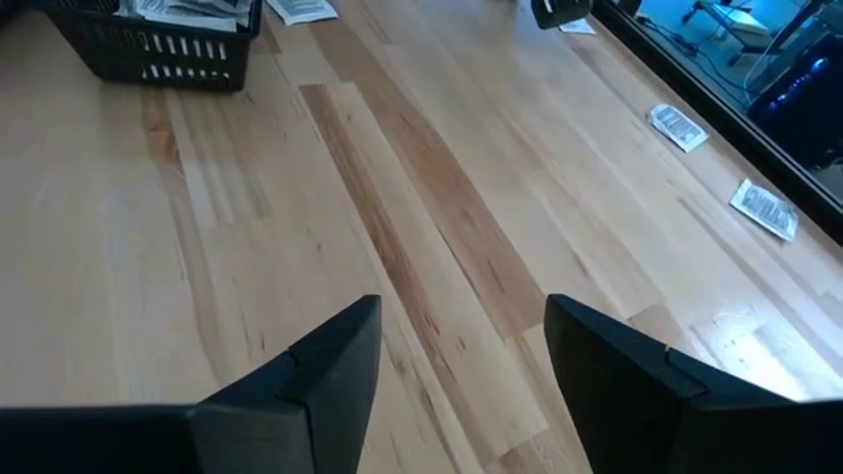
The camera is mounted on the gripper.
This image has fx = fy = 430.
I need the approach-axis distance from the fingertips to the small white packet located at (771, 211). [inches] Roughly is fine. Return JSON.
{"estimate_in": 11}

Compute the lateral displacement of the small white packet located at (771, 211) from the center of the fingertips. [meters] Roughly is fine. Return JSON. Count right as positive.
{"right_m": 0.30}

